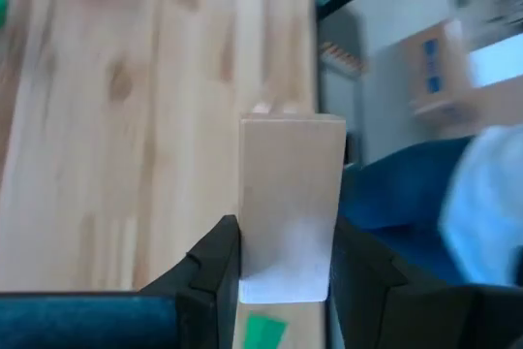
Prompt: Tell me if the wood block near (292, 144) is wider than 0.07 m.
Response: no

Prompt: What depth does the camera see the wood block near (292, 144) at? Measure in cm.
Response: 9.3 cm or so.

